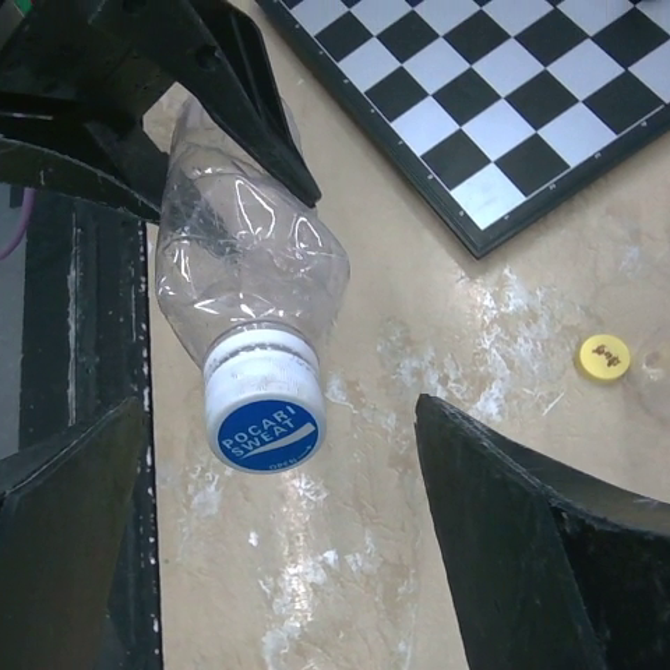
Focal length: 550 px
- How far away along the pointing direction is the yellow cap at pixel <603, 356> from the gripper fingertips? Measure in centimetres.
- Roughly 12.8 centimetres.
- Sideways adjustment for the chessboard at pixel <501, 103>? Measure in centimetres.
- Right by 15.5 centimetres.
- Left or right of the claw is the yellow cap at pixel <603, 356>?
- Right.
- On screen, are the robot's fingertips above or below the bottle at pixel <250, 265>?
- Below.
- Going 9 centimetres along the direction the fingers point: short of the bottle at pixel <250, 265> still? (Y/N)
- N.
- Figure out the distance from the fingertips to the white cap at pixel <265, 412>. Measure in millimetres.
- Roughly 21 millimetres.
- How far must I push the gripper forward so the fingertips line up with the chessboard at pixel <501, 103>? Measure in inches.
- Roughly 11.5 inches.
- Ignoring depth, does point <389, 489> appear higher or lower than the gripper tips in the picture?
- Lower.
